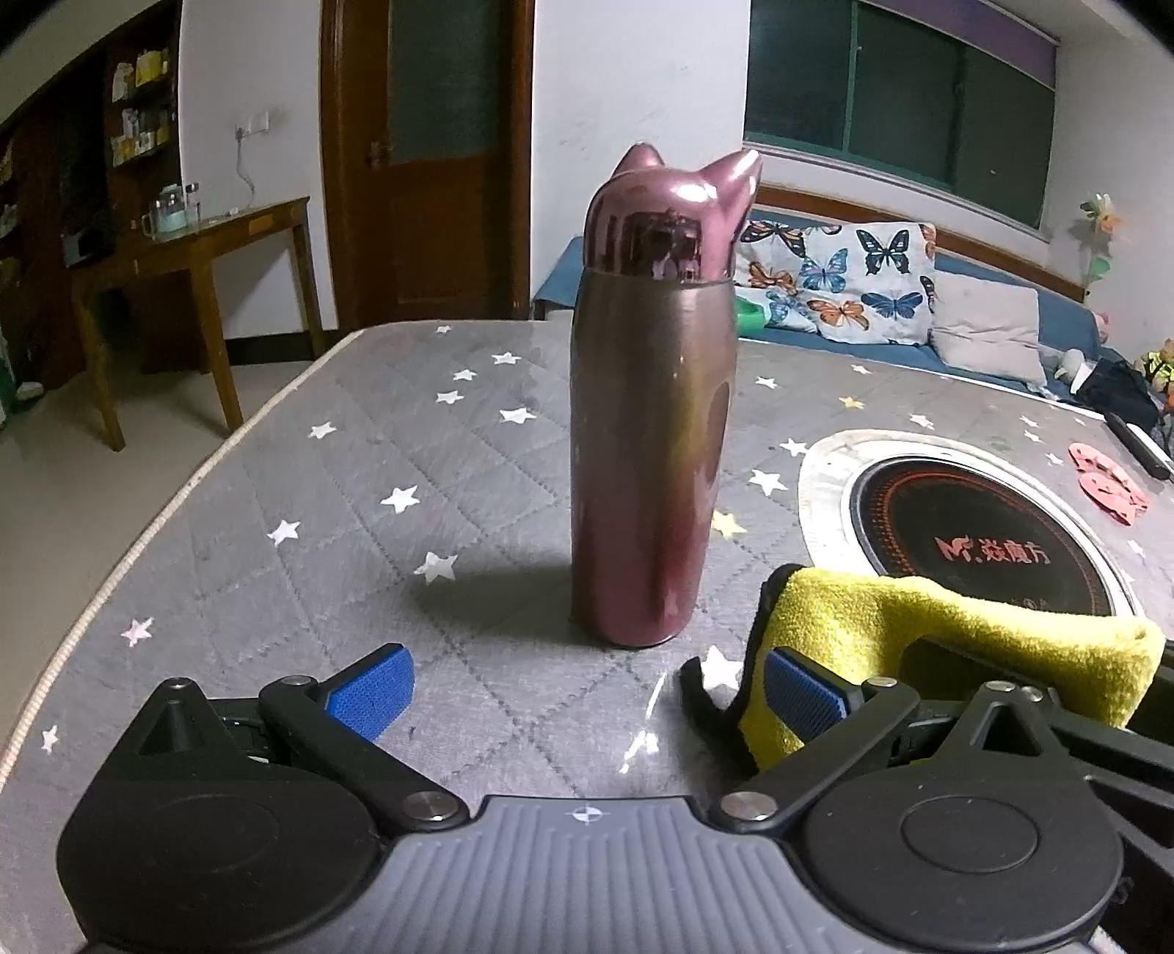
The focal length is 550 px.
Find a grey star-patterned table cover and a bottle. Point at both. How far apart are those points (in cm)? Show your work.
Grey star-patterned table cover: at (422, 445), depth ≈ 36.7 cm
Bottle: at (654, 339), depth ≈ 15.4 cm
Difference across the image ≈ 13.6 cm
Depth difference = 36.7 - 15.4 = 21.3 cm
Distance = √(difference across the image² + depth difference²) = √(13.6² + 21.3²) = 25.3 cm
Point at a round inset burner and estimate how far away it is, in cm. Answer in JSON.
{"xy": [939, 521], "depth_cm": 32.7}
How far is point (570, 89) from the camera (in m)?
1.495
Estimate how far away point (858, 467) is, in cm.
37.3
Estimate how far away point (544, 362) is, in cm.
48.5
